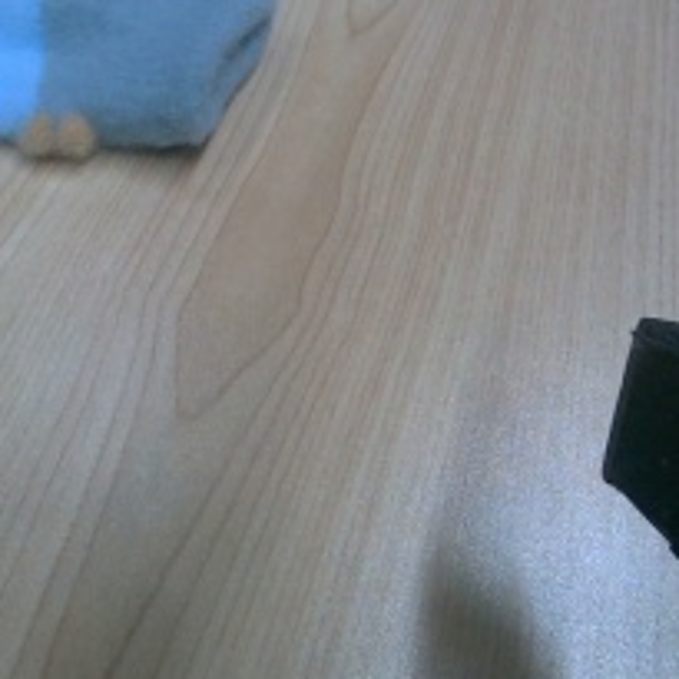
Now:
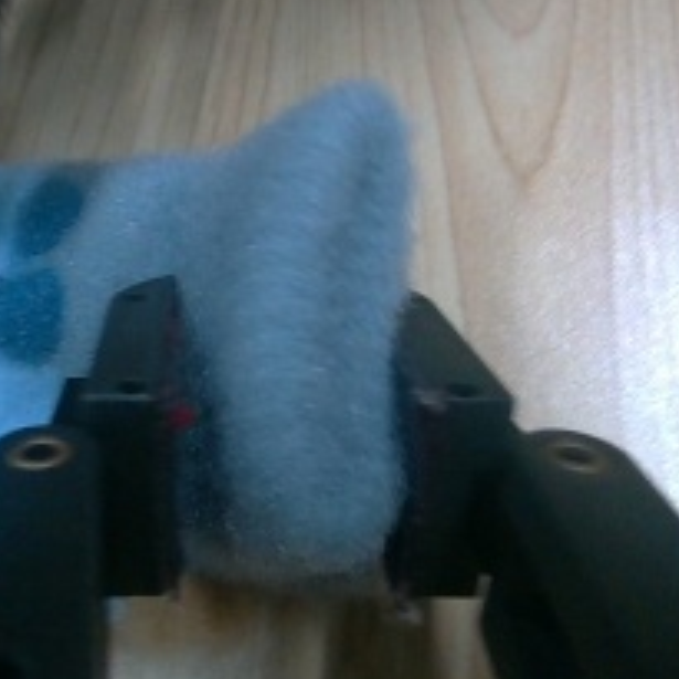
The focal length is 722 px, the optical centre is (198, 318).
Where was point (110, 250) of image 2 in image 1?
out of view
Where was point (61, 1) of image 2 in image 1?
out of view
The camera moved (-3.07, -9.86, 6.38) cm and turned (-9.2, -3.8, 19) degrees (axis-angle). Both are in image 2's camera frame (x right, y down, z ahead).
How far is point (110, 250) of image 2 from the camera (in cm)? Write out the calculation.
In image 1: out of view, so can't triangulate
Estimated depth: about 10.1 cm
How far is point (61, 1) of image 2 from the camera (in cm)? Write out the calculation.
In image 1: out of view, so can't triangulate
Estimated depth: about 16.7 cm
